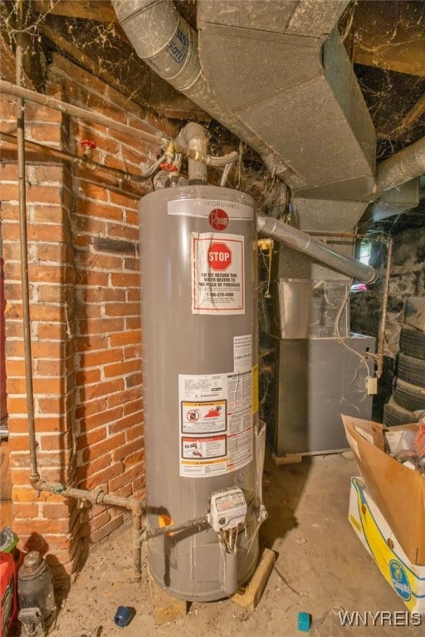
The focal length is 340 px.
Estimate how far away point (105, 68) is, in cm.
137.8
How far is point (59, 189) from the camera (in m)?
1.243
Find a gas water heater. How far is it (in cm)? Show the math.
Position in the image: (202, 387)
Opposite edges: (196, 185), (206, 600)
Apparent size = √((206 - 196)² + (600 - 185)²) = 415 px
Actual size ≈ 142.7 cm
Depth = focal length · actual size / apparent size = 340 · 142.7 / 415 = 116.9 cm
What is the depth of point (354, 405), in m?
2.267
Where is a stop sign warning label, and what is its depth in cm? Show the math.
Position in the image: (217, 274)
Opposite edges: (215, 233), (219, 313)
Apparent size = √((219 - 215)² + (313 - 233)²) = 80 px
Actual size ≈ 26.7 cm
Depth = focal length · actual size / apparent size = 340 · 26.7 / 80 = 113.5 cm
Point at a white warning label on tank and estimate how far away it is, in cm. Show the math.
Position in the image: (215, 423)
Opposite edges: (209, 475), (220, 374)
Apparent size = √((220 - 209)² + (475 - 374)²) = 102 px
Actual size ≈ 34.7 cm
Depth = focal length · actual size / apparent size = 340 · 34.7 / 102 = 115.7 cm
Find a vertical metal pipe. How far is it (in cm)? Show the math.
Position in the image: (384, 312)
Opposite edges: (378, 376), (389, 237)
Apparent size = √((389 - 378)² + (376 - 237)²) = 139 px
Actual size ≈ 97.8 cm
Depth = focal length · actual size / apparent size = 340 · 97.8 / 139 = 239.2 cm
